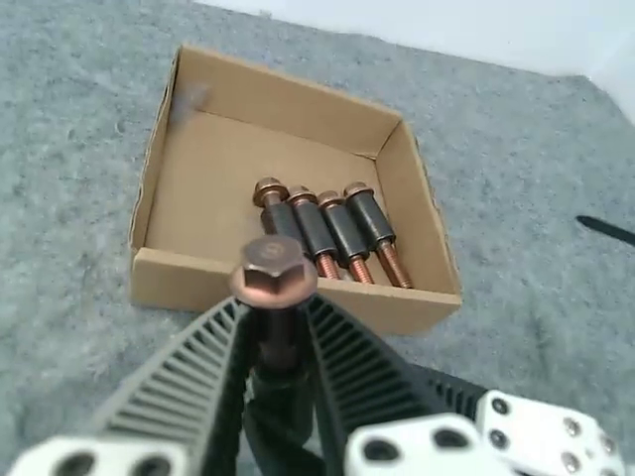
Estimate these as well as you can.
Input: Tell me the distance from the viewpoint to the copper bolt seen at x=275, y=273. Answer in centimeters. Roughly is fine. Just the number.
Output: 11
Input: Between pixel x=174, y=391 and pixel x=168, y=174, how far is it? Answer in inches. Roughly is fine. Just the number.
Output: 7
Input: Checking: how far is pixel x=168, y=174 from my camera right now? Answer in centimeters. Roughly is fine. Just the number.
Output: 25
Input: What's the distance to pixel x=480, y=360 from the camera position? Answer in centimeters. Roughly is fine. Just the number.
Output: 24
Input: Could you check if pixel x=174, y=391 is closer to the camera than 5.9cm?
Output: no
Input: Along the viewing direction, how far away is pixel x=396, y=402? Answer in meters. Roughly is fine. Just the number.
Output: 0.08
